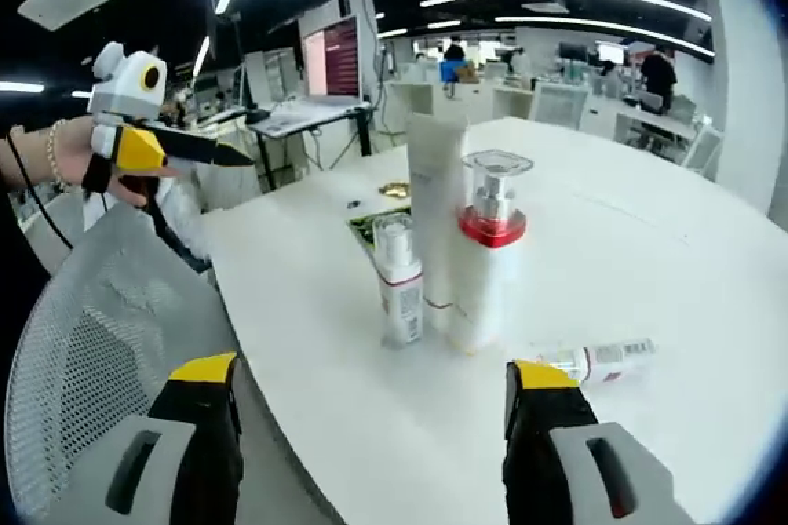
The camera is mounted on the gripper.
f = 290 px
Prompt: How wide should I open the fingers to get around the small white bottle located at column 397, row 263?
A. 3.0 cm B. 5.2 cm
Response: A

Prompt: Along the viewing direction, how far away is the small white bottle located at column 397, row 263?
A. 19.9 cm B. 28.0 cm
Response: A

